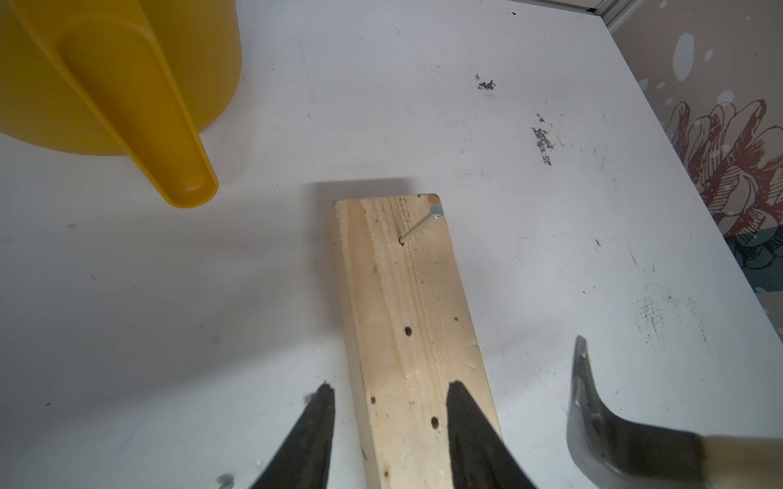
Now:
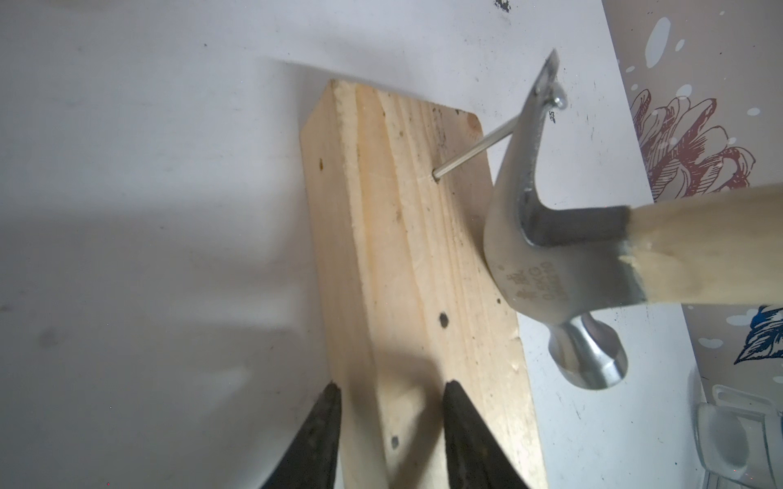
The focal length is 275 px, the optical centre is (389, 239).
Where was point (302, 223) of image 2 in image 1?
[331, 275]
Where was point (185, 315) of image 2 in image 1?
[271, 328]
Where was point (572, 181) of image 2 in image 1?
[575, 212]
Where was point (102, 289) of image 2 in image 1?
[236, 315]
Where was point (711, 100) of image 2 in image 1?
[759, 102]
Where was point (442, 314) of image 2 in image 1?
[407, 327]
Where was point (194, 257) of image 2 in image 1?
[274, 298]
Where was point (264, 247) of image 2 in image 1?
[309, 290]
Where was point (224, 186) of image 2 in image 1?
[288, 258]
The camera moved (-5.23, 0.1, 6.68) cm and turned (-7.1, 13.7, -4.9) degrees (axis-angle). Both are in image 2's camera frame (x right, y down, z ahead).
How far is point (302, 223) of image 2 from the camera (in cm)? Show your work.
Match in image 1: (331, 275)
Lens distortion: small
Corrected for the turn = (331, 275) rotated by (7.1, -13.7, 4.9) degrees = (256, 234)
Shift in x = 256 - 302 = -46 px
Pixels from centre = 256 - 389 = -133 px
Depth = (focal length * move right - pixels from centre * move ahead) / shift = (275 * (-5.23) - (-133) * 6.68) / (-46) = (-1438.25 - (-888.44)) / (-46) = -549.81 / (-46) = 12.0 cm
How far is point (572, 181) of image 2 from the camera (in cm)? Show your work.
Match in image 1: (575, 212)
Lens distortion: small
Corrected for the turn = (575, 212) rotated by (7.1, -13.7, 4.9) degrees = (496, 194)
Shift in x = 496 - 572 = -76 px
Pixels from centre = 496 - 389 = 107 px
Depth = (focal length * move right - pixels from centre * move ahead) / shift = (275 * (-5.23) - 107 * 6.68) / (-76) = (-1438.25 - 714.76) / (-76) = -2153.01 / (-76) = 28.3 cm
